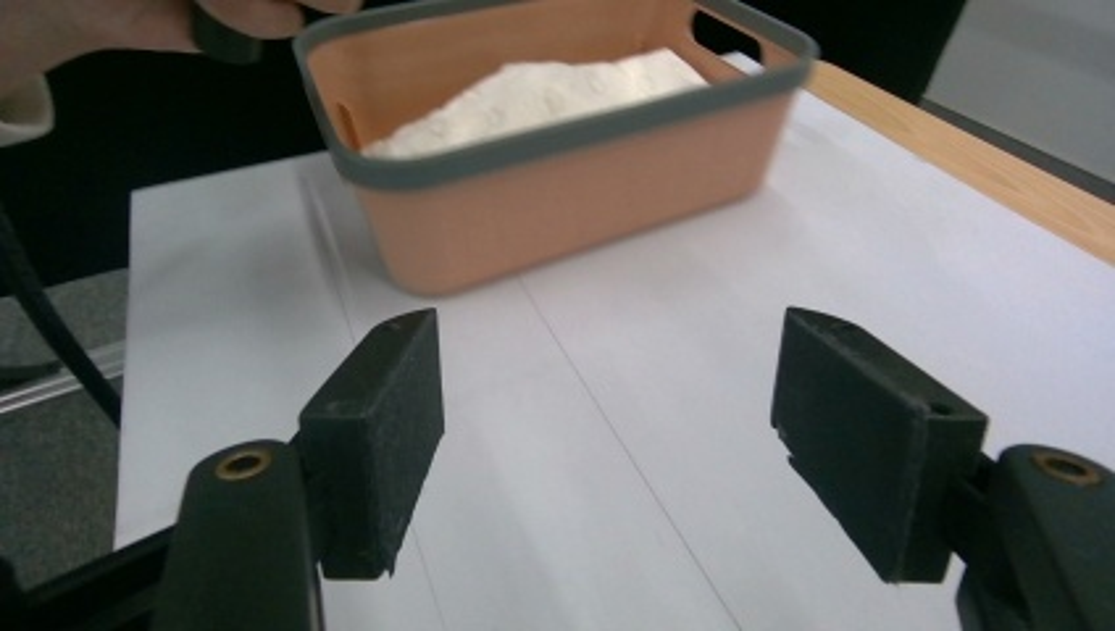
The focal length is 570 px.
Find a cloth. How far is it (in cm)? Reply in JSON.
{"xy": [543, 93], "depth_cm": 37.6}
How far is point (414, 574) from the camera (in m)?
0.21
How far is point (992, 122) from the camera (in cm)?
149.5
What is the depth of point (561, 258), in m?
0.33
